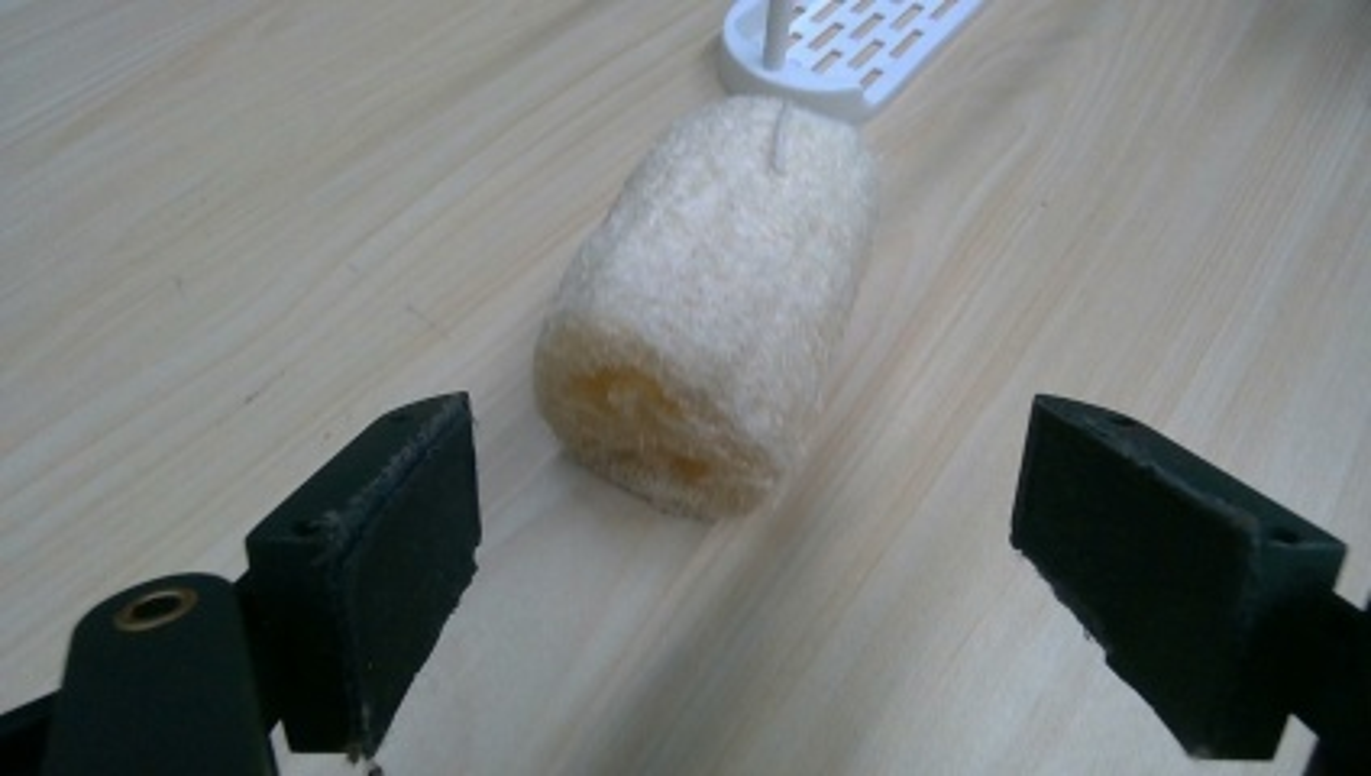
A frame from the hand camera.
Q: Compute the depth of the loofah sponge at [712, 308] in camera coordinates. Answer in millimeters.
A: The camera is 133 mm from the loofah sponge at [712, 308].
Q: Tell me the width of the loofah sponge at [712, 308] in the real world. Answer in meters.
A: Roughly 0.056 m.
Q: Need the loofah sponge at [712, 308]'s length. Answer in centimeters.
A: Approximately 9.9 cm.
